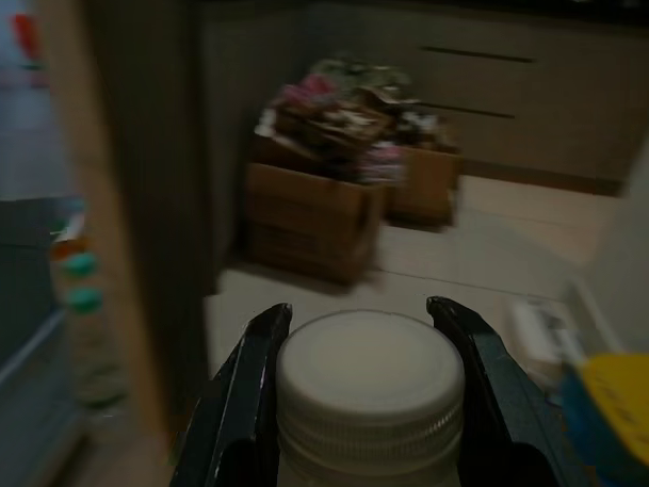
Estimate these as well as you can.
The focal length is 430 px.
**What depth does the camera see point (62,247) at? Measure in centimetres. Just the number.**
55.3

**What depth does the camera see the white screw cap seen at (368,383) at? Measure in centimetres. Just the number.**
7.4

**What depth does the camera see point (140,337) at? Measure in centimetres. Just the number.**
44.8

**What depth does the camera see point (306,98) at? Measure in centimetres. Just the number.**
123.1

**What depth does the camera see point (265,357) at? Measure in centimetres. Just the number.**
7.8

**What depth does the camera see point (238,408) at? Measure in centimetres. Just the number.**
6.7

